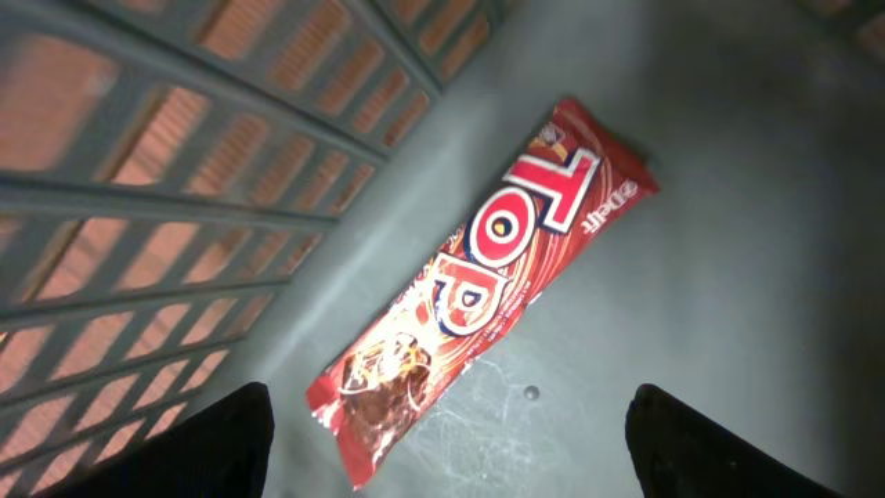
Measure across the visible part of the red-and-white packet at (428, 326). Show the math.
Real size ≈ 17.4 cm
Edge pixels: (327, 428), (615, 140)
Apparent size = sqrt((615 - 327)^2 + (428 - 140)^2) = 407 px
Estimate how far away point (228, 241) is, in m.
0.144
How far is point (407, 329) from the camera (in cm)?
18.9
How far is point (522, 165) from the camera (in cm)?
17.8
